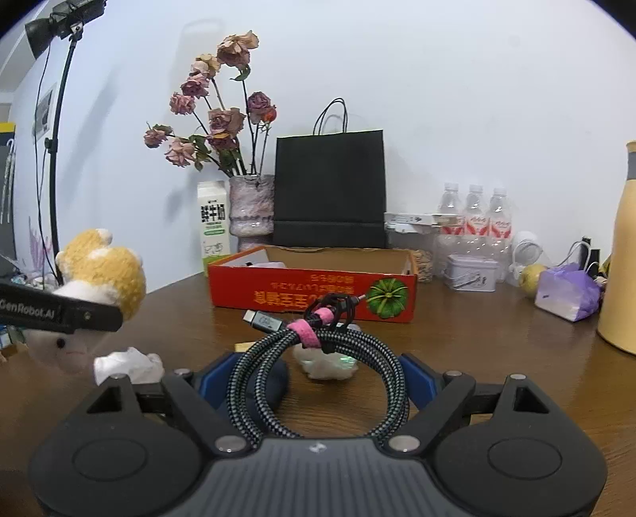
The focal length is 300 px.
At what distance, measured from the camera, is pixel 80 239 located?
0.639ft

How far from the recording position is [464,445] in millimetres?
51

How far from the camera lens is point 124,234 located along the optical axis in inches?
38.48

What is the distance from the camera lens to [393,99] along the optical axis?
61.9cm

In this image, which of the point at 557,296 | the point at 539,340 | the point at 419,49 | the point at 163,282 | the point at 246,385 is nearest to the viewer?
the point at 246,385

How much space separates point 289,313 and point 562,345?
1.354ft

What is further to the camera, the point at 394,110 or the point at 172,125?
the point at 172,125

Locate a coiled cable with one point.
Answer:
(318, 358)

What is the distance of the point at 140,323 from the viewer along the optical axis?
40.5 centimetres

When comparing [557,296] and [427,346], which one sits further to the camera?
[557,296]

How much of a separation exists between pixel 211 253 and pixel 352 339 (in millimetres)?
612

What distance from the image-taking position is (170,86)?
76.2 centimetres

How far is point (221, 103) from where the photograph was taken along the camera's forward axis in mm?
719

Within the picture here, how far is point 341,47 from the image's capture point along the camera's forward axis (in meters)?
0.606

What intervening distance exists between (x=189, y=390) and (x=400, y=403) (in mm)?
84

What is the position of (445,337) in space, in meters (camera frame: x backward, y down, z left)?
(-0.360, 0.066, -0.164)

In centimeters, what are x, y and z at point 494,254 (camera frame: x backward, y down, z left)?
(-60.6, -7.6, -41.2)

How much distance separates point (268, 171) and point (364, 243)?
351mm
